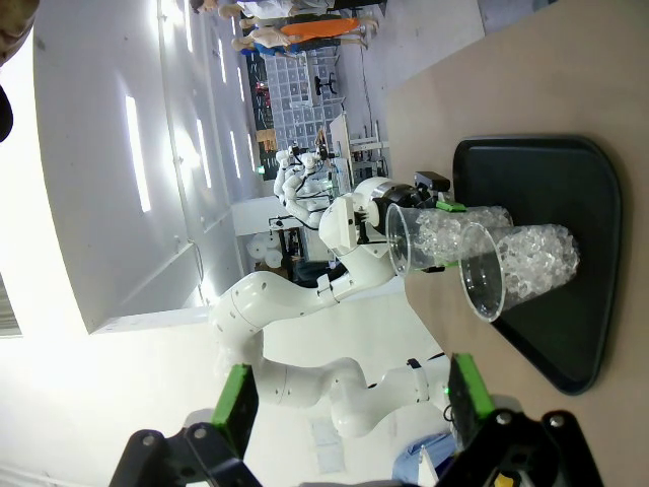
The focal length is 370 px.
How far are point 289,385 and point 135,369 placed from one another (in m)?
1.584

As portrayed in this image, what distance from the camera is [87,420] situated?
6.751ft

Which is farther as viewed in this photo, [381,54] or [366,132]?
[366,132]

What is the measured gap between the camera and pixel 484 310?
0.325 m

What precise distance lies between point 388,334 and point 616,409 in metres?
1.771

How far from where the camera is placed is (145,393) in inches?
79.13

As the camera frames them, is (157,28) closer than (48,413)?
No

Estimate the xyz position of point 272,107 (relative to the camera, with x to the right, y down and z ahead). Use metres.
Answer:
(-1.000, -2.860, 6.548)

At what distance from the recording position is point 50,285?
5.932ft

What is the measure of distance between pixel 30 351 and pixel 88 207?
1.134 meters

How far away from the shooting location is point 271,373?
860mm

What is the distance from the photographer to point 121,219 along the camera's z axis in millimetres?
2560

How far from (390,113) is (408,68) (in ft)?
7.783

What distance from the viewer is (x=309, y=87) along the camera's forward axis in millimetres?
6438

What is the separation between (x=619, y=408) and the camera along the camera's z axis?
23.9cm

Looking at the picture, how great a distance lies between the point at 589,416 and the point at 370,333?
1713 millimetres

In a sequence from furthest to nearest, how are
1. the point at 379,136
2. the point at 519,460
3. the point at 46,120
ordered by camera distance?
the point at 379,136, the point at 46,120, the point at 519,460

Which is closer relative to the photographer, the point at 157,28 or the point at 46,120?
the point at 46,120

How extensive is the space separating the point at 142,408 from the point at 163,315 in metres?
0.660

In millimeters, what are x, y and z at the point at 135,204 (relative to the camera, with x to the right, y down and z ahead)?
(-1624, -439, 2813)

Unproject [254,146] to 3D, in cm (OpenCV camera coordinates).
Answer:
(-142.4, -220.9, 704.6)

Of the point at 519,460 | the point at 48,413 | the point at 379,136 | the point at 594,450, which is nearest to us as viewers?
the point at 519,460

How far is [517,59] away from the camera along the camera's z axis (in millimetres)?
322
